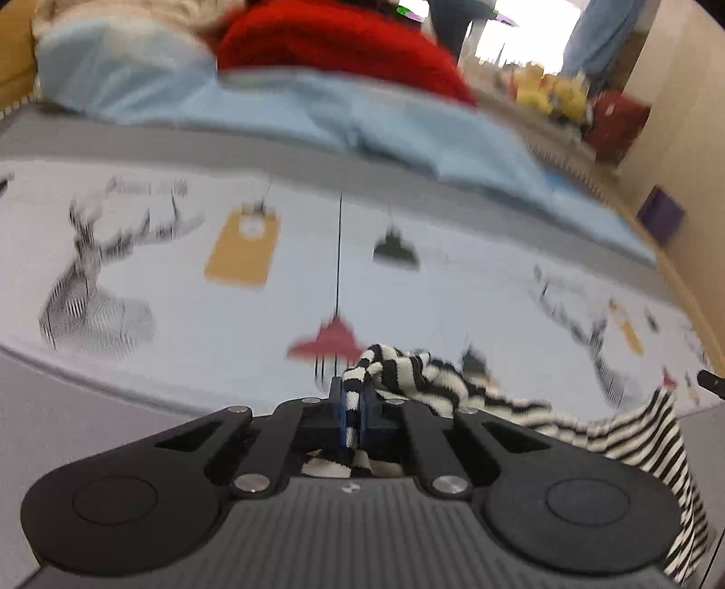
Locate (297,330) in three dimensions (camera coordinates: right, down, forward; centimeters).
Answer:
(-4.5, 2.0, 27.0)

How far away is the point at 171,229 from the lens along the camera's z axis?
0.302 metres

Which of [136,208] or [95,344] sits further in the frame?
[136,208]

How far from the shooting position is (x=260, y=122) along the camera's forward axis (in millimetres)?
498

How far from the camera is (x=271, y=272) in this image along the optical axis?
0.302 metres

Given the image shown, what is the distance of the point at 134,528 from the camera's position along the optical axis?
0.040m

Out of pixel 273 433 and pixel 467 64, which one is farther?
pixel 467 64

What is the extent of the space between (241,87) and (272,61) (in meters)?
0.077

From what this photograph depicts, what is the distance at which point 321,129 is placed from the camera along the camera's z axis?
526 millimetres

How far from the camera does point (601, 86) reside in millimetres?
1078

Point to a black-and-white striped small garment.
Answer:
(458,385)

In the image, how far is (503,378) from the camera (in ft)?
0.969

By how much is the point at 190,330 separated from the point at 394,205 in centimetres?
32.2

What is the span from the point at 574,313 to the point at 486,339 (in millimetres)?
206

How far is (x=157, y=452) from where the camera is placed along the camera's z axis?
0.062 m

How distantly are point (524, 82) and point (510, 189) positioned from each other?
89.0 centimetres

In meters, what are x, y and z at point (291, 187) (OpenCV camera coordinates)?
(-0.079, -0.151, 0.410)

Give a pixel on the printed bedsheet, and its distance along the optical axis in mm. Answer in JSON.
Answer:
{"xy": [226, 317], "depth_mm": 256}

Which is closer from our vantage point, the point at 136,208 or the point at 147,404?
the point at 147,404
